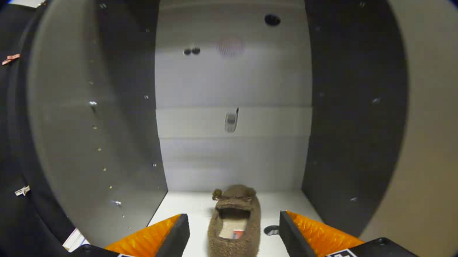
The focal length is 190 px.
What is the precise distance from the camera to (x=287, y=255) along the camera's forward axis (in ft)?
0.69

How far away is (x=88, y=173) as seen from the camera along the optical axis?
167 mm

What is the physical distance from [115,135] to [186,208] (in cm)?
22.3

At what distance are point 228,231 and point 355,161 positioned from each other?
0.763 ft

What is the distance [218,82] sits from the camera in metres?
0.38

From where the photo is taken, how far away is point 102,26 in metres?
0.17

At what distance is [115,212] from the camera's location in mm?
202

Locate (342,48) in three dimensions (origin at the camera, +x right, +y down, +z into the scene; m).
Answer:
(0.178, -0.150, 0.238)

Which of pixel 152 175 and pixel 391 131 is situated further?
pixel 152 175

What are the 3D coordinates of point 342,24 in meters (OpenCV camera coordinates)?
(0.177, -0.193, 0.219)

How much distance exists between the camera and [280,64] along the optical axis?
367 mm

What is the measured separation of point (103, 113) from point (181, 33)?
0.26 metres

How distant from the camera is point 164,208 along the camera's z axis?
34.6 cm

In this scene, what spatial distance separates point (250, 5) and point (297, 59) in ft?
0.58

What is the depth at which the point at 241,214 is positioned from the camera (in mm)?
298

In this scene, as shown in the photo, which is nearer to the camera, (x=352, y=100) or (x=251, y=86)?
(x=352, y=100)

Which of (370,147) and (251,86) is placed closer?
(370,147)
